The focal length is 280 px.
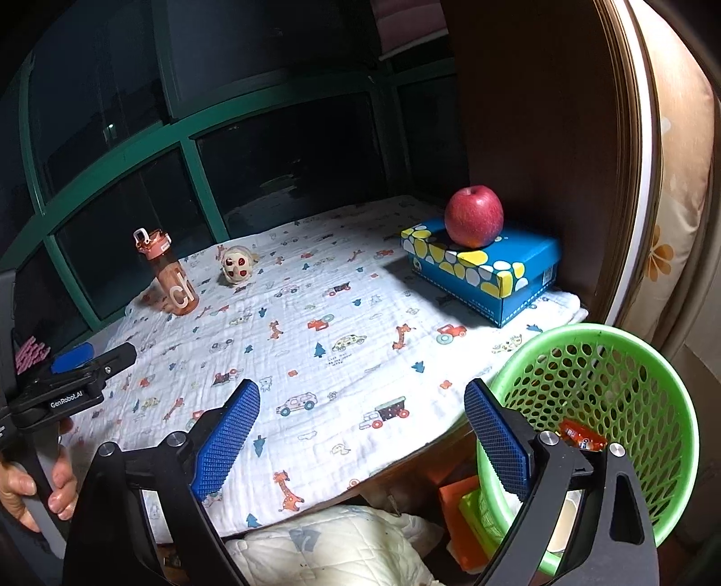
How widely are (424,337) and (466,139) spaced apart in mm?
373

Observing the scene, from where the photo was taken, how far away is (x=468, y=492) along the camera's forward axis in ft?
1.29

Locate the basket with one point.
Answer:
[600, 406]

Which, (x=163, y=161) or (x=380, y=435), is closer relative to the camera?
(x=380, y=435)

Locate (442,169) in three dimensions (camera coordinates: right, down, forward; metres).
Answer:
(0.242, -0.401, 0.717)

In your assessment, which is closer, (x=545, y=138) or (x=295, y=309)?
(x=545, y=138)

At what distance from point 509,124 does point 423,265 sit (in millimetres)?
286

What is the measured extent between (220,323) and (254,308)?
80 mm

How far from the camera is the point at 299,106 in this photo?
652 mm

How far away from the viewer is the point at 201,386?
0.38 m

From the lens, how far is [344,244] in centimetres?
67.5

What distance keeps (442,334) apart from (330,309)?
19.9 centimetres

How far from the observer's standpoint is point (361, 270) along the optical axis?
552 millimetres

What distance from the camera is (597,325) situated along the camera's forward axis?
232 mm

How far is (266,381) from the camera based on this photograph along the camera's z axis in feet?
1.20

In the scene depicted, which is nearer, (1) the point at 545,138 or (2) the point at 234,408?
(2) the point at 234,408

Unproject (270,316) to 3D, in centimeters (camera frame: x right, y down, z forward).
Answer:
(-16.5, 1.8, 49.4)

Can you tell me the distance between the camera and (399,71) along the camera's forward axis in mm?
624
